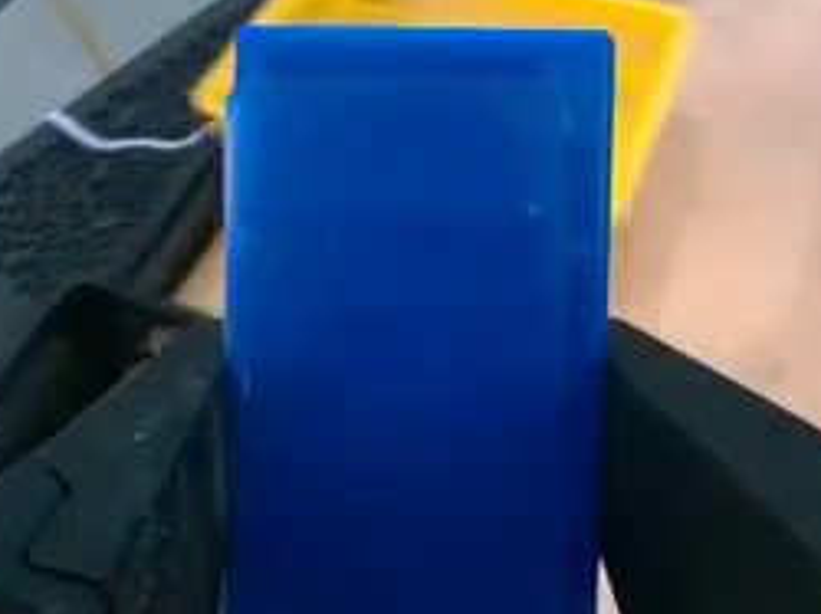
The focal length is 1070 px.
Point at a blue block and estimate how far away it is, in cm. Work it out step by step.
Position in the image: (415, 359)
Opposite edges: (229, 361), (606, 370)
Size in the image = √((606 - 229)² + (370 - 361)²) = 377 px
True size ≈ 3.4 cm
Distance = focal length · true size / size in the image = 1070 · 3.4 / 377 = 9.6 cm
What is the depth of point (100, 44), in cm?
186.3
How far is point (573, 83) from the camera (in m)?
0.10
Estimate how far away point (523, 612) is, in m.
0.09
